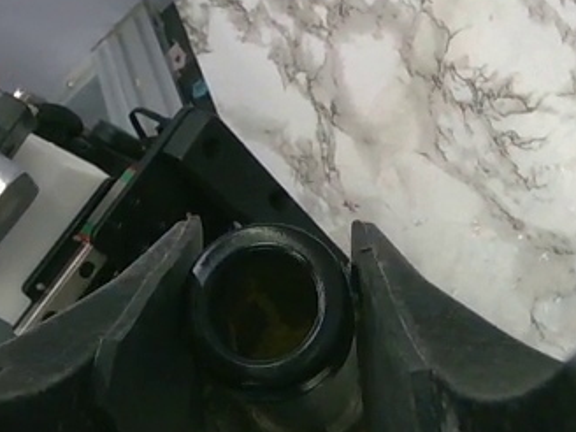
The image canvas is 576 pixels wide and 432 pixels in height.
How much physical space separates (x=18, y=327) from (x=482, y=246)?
1.000 ft

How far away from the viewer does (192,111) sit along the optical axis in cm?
24.4

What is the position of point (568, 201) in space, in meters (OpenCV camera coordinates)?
(0.174, -0.009, 0.422)

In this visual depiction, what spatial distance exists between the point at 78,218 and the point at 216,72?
0.450 meters

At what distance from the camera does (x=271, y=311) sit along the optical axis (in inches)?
5.12

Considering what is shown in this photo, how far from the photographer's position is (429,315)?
0.304 ft

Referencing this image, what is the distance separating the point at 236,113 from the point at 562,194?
0.311 meters

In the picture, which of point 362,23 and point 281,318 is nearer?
point 281,318

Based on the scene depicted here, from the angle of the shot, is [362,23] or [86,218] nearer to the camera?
[86,218]

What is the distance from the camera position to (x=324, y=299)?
12.0 centimetres

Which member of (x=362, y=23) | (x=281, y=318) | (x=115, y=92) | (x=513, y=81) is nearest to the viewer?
(x=281, y=318)

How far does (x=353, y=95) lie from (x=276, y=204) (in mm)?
319

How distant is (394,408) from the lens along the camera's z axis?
0.260 ft

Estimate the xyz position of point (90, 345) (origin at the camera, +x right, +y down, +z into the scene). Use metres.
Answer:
(-0.024, 0.015, 0.086)

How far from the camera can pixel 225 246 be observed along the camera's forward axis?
122 millimetres

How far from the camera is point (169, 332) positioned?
0.110 meters

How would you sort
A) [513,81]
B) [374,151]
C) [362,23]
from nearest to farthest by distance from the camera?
[513,81] → [374,151] → [362,23]

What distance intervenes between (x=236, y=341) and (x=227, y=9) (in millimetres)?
611

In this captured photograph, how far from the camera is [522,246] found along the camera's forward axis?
1.420ft

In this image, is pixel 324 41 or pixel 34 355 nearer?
pixel 34 355

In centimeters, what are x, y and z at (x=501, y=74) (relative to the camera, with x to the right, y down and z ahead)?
(15.1, -10.0, 47.6)

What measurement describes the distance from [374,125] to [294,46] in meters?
0.131

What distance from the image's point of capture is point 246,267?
0.124m
